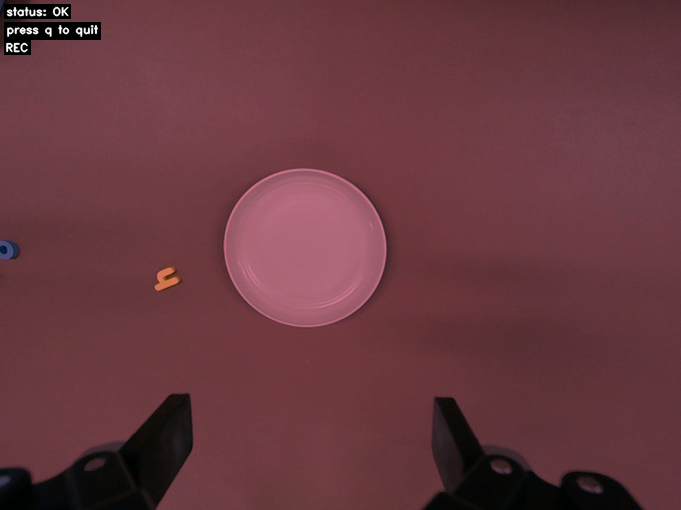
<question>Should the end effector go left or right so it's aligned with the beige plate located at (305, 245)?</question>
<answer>left</answer>
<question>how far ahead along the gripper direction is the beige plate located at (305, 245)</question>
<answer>about 36.5 cm</answer>
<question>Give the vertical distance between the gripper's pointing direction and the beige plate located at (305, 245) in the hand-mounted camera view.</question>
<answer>up: 3.1 cm</answer>
